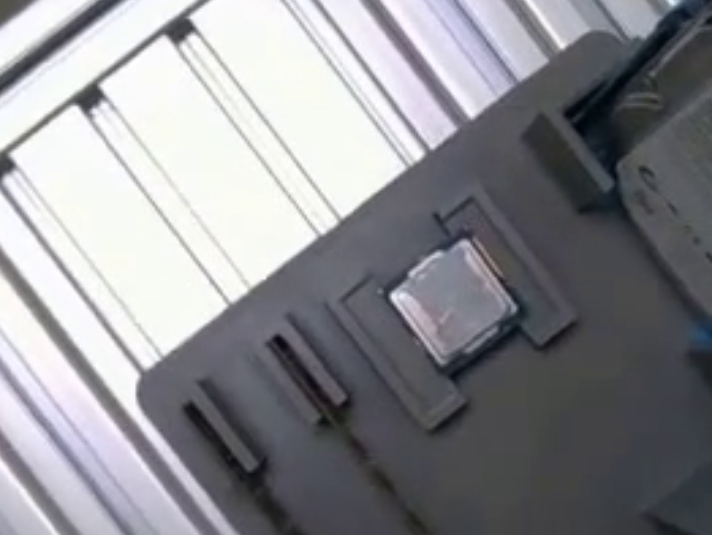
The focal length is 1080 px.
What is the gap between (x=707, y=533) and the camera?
0.306 metres

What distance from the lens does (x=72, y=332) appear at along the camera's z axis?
1.227 feet

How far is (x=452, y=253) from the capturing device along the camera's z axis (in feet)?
1.178

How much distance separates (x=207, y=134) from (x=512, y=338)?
126 millimetres

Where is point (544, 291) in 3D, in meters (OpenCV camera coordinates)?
(0.063, 0.009, 0.361)

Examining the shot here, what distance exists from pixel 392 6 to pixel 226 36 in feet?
0.191

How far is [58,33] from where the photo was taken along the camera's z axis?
0.385m

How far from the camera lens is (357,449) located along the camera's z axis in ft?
1.189

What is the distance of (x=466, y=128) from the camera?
0.376m

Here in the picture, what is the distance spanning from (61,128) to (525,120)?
160 mm

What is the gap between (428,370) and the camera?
1.176 feet

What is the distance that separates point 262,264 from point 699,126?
15.7cm

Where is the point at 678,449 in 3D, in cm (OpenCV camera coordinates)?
(11.1, 6.3, 36.4)

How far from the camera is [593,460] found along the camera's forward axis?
36.4 centimetres

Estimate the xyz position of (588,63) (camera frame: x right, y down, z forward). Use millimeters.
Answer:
(79, -68, 379)

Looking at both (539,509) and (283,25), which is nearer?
(539,509)

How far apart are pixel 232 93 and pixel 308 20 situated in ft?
0.120

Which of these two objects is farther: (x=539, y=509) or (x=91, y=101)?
(x=91, y=101)

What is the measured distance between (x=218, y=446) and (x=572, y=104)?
6.07 inches

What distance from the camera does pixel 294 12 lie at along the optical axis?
38.8cm
